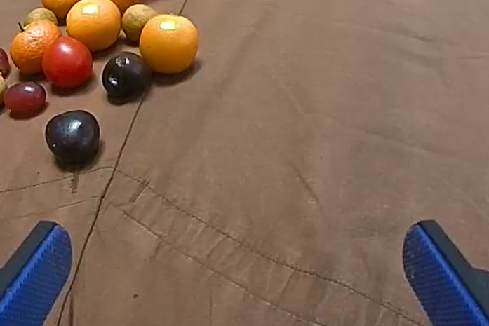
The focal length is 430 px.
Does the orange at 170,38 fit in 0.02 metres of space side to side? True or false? False.
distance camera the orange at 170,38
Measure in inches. I'd say 9.6 inches.
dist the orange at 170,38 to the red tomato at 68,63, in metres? That's roughly 0.063 metres.
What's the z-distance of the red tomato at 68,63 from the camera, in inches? Depth: 9.5 inches.
